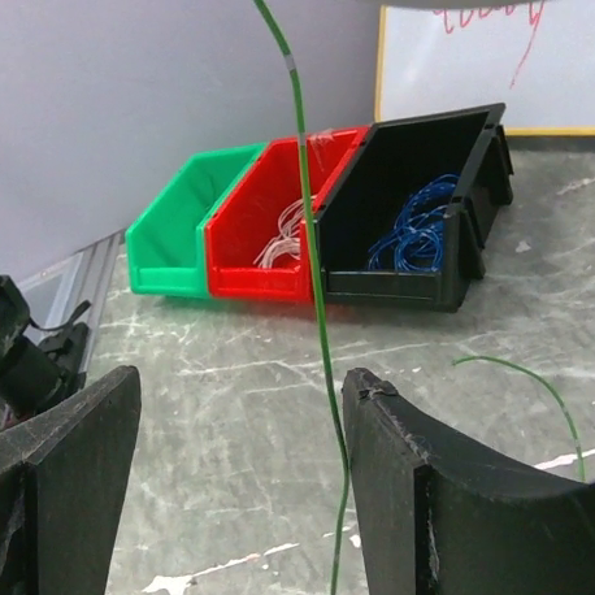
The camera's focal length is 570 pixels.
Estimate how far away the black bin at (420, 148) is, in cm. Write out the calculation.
Physical span ≈ 14.6 cm
Edge pixels: (322, 207), (496, 207)
Span in the image = 496 - 322 = 174 px
Depth = focal length * physical span / span in the image = 570 * 14.6 / 174 = 47.8 cm
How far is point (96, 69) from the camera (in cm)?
67.2
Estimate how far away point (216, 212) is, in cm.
54.0
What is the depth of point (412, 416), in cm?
10.4
